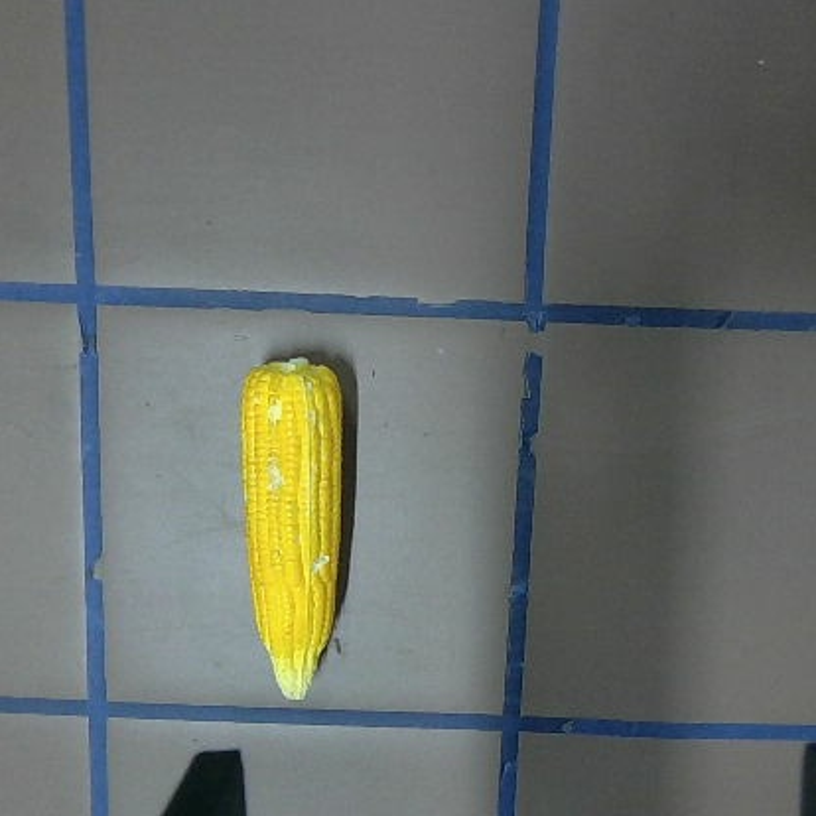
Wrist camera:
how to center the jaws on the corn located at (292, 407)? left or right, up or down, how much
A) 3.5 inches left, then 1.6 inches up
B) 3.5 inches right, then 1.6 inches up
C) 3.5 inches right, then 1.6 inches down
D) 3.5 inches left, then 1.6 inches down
A)
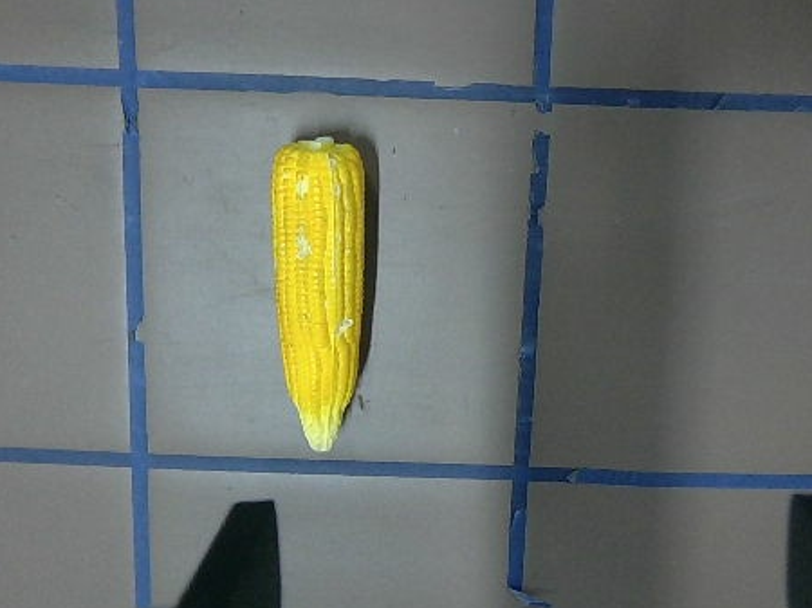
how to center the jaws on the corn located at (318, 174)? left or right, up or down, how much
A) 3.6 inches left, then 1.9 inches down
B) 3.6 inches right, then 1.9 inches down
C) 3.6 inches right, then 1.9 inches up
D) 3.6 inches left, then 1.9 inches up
D)
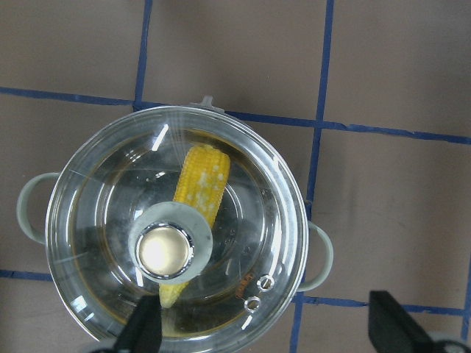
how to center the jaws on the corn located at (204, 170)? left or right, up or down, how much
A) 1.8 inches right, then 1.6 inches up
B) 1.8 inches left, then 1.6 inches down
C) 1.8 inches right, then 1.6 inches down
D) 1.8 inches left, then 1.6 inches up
D)
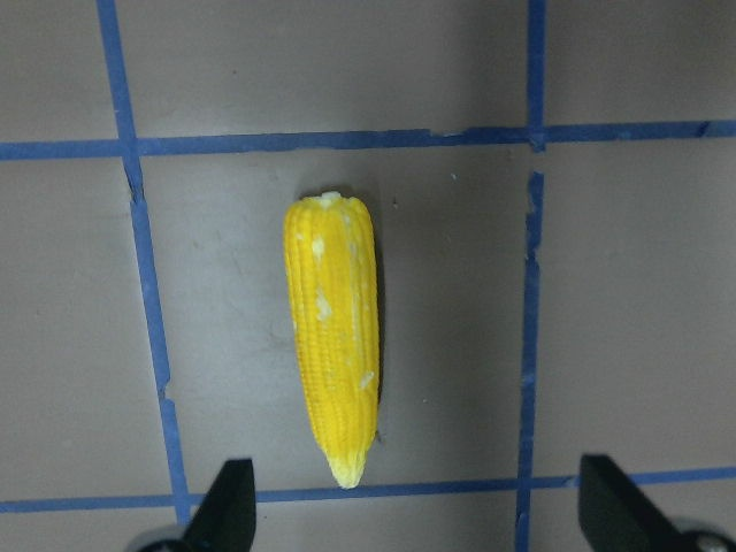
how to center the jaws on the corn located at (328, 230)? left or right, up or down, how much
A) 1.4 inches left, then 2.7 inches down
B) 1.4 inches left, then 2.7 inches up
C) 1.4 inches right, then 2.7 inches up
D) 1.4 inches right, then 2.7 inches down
B)
